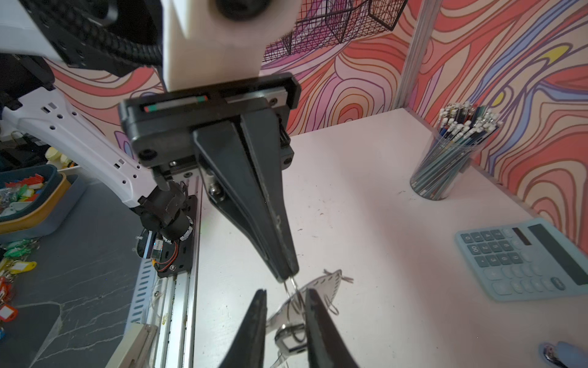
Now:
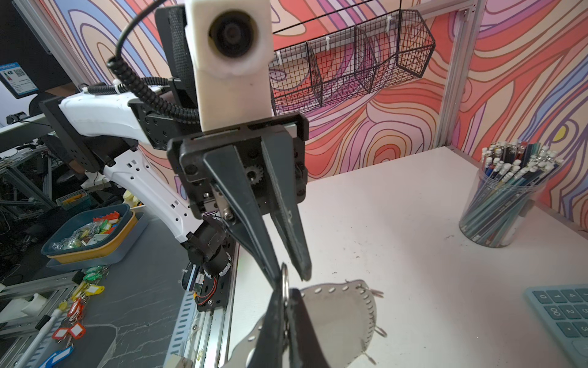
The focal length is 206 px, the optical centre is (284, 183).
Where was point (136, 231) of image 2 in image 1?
[70, 198]
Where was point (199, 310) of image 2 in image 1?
[160, 276]
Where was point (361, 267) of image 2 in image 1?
[325, 223]
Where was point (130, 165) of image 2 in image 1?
[46, 109]
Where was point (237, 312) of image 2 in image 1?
[203, 274]
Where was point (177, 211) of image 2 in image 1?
[123, 172]
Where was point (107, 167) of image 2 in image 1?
[7, 110]
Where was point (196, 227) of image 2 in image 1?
[150, 191]
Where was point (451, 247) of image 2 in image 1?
[402, 201]
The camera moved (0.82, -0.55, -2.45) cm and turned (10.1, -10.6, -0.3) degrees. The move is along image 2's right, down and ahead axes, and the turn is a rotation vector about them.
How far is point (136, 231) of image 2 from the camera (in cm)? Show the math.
In image 1: (70, 198)
Lens distortion: small
Without the rotation = (70, 198) rotated by (-10.1, 10.6, 0.3) degrees = (133, 229)
Disparity in x = 133 - 136 = -3 px, too small to triangulate
Estimated depth ~ 69.5 cm
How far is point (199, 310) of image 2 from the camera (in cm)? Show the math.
In image 1: (160, 276)
Lens distortion: small, but non-square pixels can throw off triangulation
Estimated depth ~ 45.5 cm
